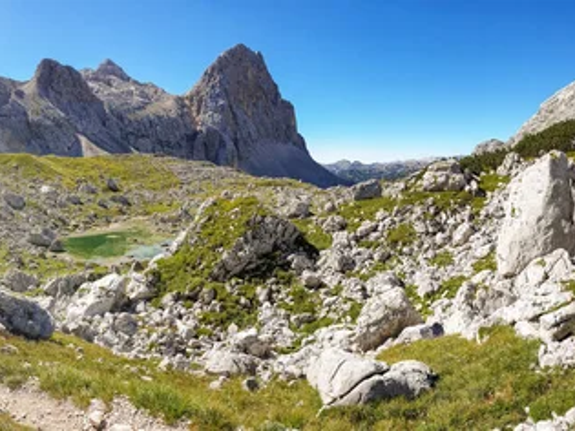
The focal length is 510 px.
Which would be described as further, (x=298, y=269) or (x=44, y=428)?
(x=298, y=269)

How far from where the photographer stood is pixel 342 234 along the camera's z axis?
5263 cm

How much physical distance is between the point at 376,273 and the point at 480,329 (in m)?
20.1

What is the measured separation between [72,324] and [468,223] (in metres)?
33.4

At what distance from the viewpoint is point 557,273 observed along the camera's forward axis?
24.5m

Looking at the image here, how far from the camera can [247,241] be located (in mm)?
47590

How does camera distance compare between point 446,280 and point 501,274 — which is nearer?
point 501,274

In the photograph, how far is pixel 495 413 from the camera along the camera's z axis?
57.1 feet

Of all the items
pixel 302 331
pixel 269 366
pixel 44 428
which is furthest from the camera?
pixel 302 331

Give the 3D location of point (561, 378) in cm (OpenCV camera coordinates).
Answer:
(1033, 622, 1775)

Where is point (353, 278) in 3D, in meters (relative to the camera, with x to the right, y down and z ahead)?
(5.70, 5.37, 43.04)

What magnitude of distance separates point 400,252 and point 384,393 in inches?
1102

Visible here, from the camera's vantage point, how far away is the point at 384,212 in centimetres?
5368

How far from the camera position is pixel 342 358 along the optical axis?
21.7 metres

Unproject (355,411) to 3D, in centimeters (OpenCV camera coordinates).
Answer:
(264, 754, 1941)

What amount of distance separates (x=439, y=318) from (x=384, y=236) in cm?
2009

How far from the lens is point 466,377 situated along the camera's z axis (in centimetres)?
1994

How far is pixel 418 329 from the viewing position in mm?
28073

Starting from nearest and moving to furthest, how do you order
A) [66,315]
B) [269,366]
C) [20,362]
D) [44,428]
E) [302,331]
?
1. [44,428]
2. [20,362]
3. [269,366]
4. [302,331]
5. [66,315]

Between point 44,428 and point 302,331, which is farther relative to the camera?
point 302,331

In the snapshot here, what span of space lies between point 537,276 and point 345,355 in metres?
12.0

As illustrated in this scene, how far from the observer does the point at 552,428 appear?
15263mm

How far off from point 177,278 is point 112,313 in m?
5.93
